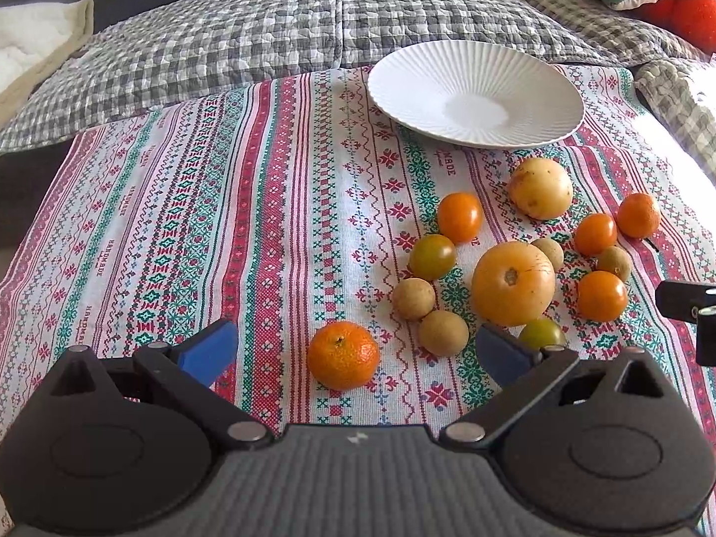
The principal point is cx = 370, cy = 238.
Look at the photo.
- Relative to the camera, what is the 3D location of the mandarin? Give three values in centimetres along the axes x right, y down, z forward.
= (-0.6, 5.9, 18.0)
